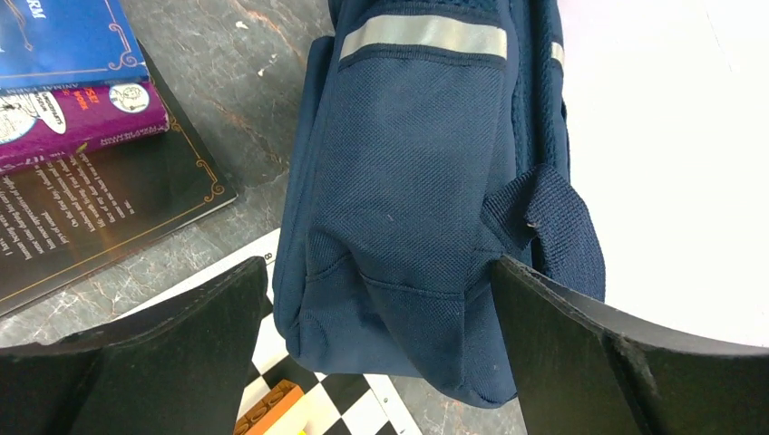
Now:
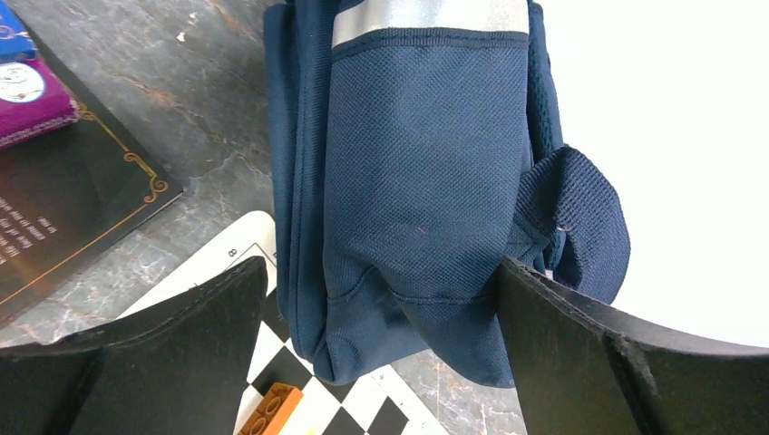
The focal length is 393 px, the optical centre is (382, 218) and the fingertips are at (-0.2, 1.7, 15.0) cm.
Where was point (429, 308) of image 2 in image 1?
[393, 295]
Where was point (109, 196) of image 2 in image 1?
[178, 191]
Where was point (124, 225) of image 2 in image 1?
[185, 216]
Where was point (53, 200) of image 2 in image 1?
[138, 189]
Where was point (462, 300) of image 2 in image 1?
[424, 291]
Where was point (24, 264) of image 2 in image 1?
[107, 234]
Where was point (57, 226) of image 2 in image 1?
[136, 209]
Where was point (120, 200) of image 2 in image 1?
[185, 196]
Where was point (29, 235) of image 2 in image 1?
[115, 212]
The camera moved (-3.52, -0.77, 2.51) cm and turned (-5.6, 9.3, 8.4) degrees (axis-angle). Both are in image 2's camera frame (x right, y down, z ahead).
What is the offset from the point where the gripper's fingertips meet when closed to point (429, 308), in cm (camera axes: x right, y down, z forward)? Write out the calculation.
In image 1: (393, 295)
Lens distortion: small
With the camera's turn undone = (393, 295) rotated by (5.6, -9.3, -8.4) degrees = (338, 258)
Disparity in x = 338 - 429 = -91 px
Pixels from centre = 338 - 382 = -44 px
Depth = (focal length * move right - pixels from centre * move ahead) / disparity = (393 * (-3.52) - (-44) * 2.51) / (-91) = (-1383.36 - (-110.44)) / (-91) = -1272.92 / (-91) = 14.0 cm
Right of the camera = (x - centre x) * depth / focal length = (429 - 382) * 14.0 / 393 = 1.7 cm
Down from the camera = (y - centre y) * depth / focal length = (308 - 218) * 14.0 / 393 = 3.2 cm
From the fingertips = (right, down, depth) - fingertips = (1.7, 3.2, 14.0) - (-0.2, 1.7, 15.0) = (1.9, 1.5, -1.0) cm
Would the fingertips close on that exact spot? yes
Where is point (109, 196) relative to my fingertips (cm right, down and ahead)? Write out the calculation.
In image 1: (178, 191)
Lens distortion: small
With the camera's turn undone = (178, 191) rotated by (5.6, -9.3, -8.4) degrees = (82, 186)
Disparity in x = 82 - 109 = -27 px
Pixels from centre = 82 - 382 = -300 px
Depth = (focal length * move right - pixels from centre * move ahead) / disparity = (393 * (-3.52) - (-300) * 2.51) / (-27) = (-1383.36 - (-753)) / (-27) = -630.36 / (-27) = 23.3 cm
Right of the camera: about -16.4 cm
Down from the camera: about -1.4 cm
From the fingertips = (right, down, depth) - fingertips = (-16.4, -1.4, 23.3) - (-0.2, 1.7, 15.0) = (-16.2, -3.1, 8.3) cm
Would the fingertips close on that exact spot? no
